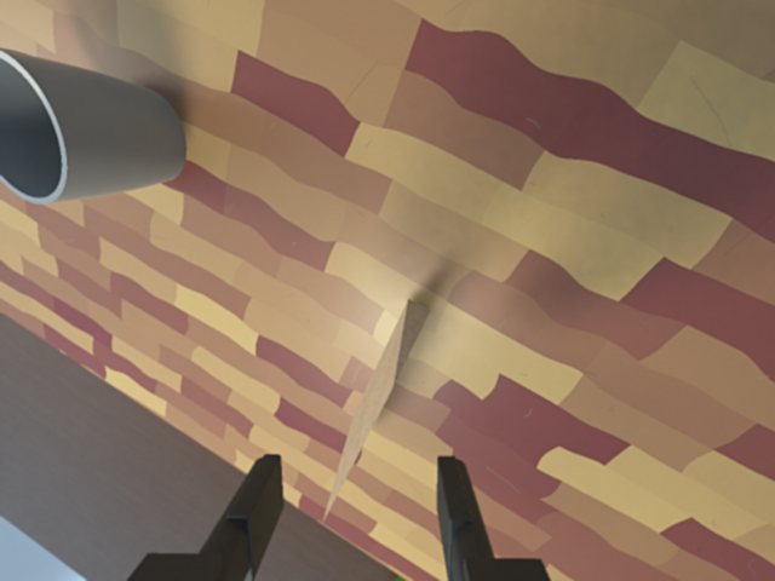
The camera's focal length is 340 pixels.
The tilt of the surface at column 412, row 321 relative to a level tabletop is 90°.
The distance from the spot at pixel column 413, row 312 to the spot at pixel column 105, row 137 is 20 cm.
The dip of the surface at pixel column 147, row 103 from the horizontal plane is 83°.
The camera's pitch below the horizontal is 61°.
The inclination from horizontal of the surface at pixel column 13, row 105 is 88°.
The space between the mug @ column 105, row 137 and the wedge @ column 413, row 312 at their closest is 18 cm.
